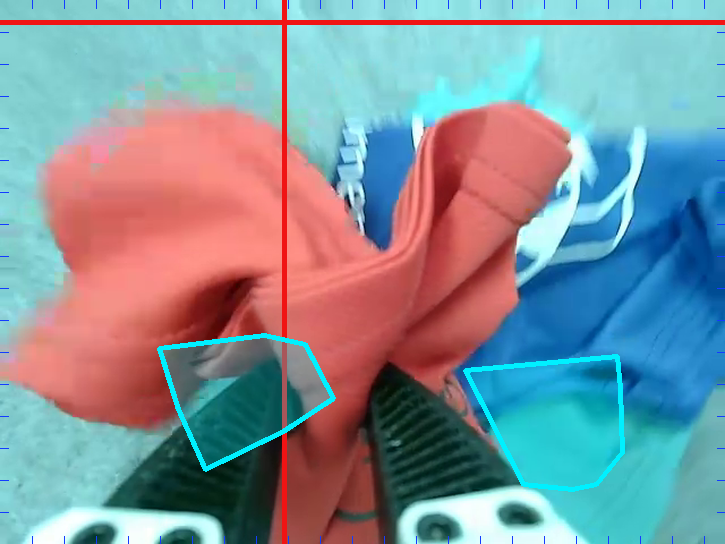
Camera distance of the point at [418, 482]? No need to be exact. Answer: around 8 centimetres
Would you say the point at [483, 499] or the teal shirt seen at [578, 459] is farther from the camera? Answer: the teal shirt seen at [578, 459]
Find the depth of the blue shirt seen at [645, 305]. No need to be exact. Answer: around 23 centimetres
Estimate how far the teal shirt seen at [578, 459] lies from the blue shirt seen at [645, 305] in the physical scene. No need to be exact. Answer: around 8 centimetres
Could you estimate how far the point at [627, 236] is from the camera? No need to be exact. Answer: around 25 centimetres
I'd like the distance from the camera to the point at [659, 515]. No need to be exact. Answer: around 24 centimetres
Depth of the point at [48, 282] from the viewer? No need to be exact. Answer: around 26 centimetres
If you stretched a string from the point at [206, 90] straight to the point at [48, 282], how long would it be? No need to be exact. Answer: around 12 centimetres
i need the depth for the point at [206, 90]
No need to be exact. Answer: around 26 centimetres
